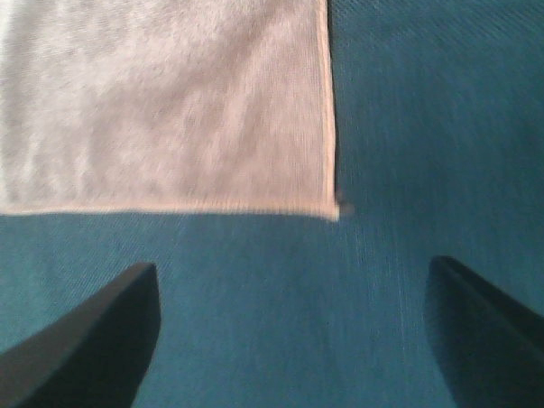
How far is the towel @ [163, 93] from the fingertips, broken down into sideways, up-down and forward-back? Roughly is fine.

6cm to the left, 3cm up, 14cm forward.

